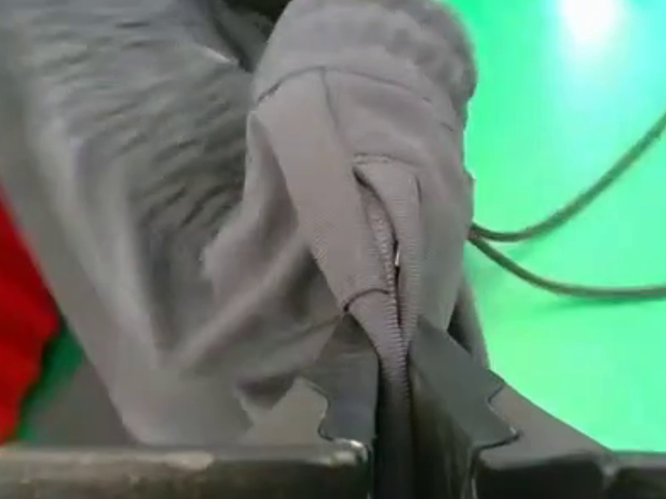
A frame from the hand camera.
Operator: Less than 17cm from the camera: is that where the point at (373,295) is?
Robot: Yes
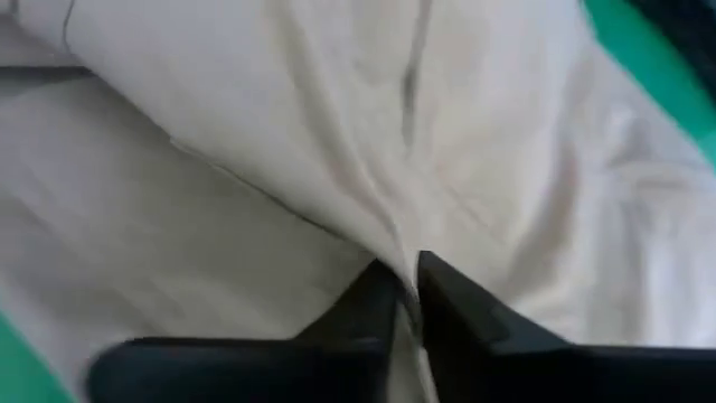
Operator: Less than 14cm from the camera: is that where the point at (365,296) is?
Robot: Yes
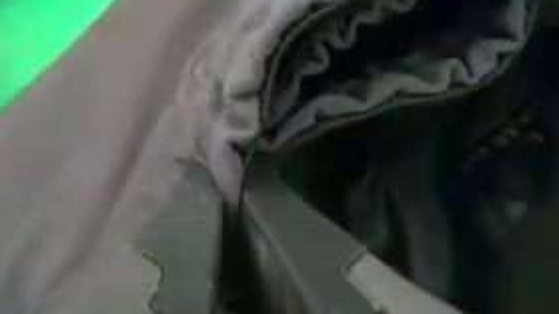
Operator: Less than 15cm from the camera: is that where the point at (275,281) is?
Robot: Yes
